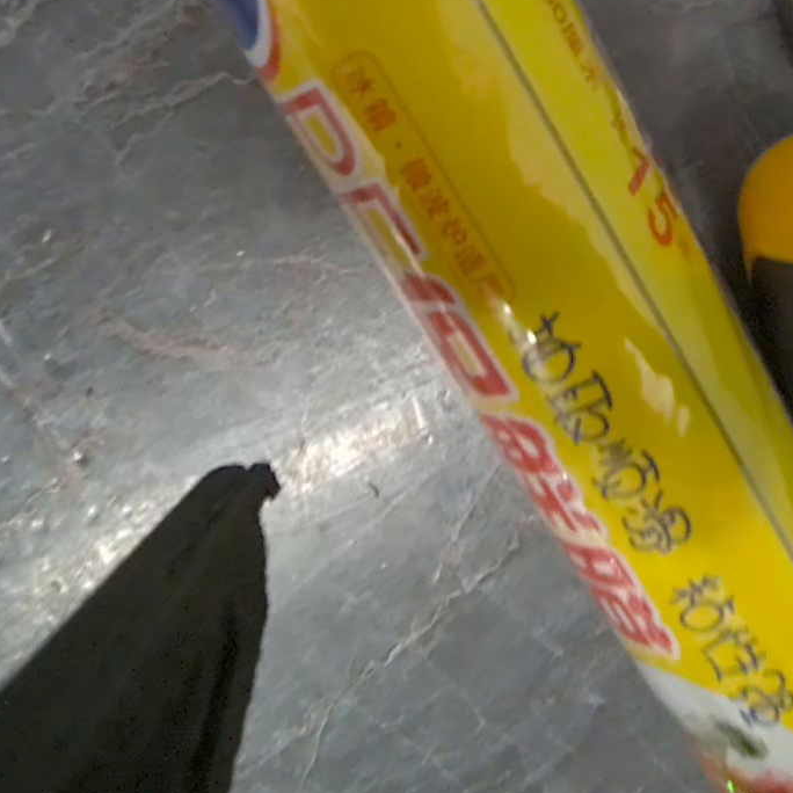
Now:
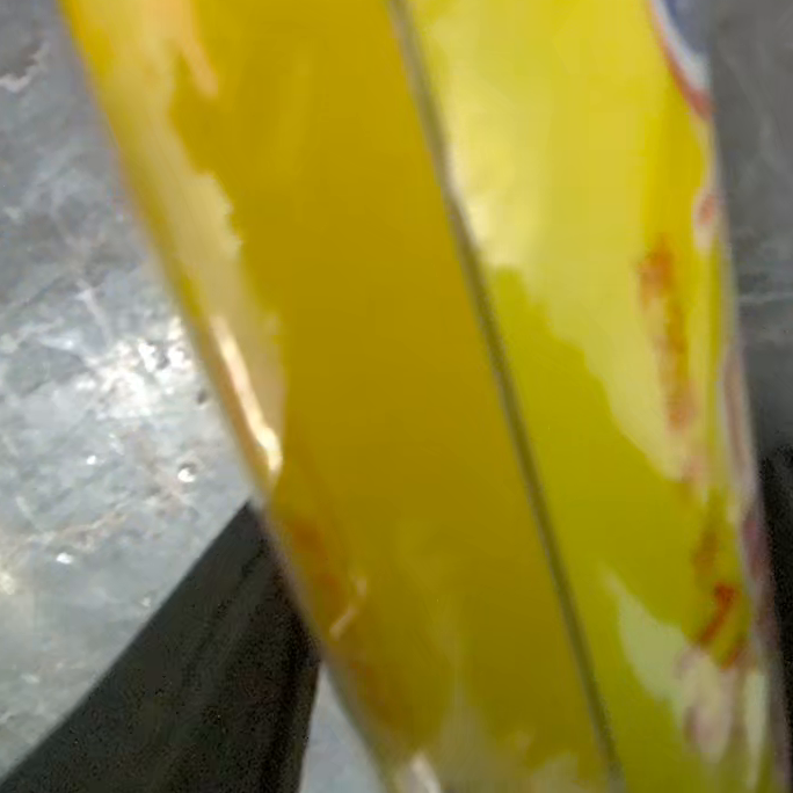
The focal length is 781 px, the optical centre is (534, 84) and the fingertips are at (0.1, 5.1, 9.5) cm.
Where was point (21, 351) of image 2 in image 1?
out of view
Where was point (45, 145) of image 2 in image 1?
out of view
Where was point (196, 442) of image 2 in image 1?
[86, 431]
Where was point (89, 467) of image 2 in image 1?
[4, 470]
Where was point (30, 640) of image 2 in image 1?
out of view
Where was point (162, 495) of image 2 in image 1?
[63, 484]
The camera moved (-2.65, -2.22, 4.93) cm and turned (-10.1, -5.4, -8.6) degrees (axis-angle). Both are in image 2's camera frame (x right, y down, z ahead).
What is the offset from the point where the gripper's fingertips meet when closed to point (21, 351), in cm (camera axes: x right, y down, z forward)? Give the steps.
Same point in image 1: out of view, so can't triangulate
Estimated depth ~ 9.3 cm
Right of the camera ~ -6.1 cm
Down from the camera ~ 3.0 cm
From the fingertips = (right, down, depth) - fingertips = (-6.1, 3.0, 9.3) - (0.1, 5.1, 9.5) = (-6.2, -2.1, -0.2) cm
Would closing now pinch that exact spot? no
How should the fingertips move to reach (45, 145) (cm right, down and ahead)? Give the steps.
Same point in image 1: out of view, so can't triangulate
Estimated depth ~ 8.4 cm
Right of the camera = (x - centre x) * depth / focal length = (45 - 534) * 8.4 / 781 = -5.3 cm
Down from the camera = (y - centre y) * depth / focal length = (145 - 84) * 8.4 / 781 = 0.7 cm
From the fingertips = (right, down, depth) - fingertips = (-5.3, 0.7, 8.4) - (0.1, 5.1, 9.5) = (-5.4, -4.4, -1.1) cm
Would closing now pinch that exact spot? no
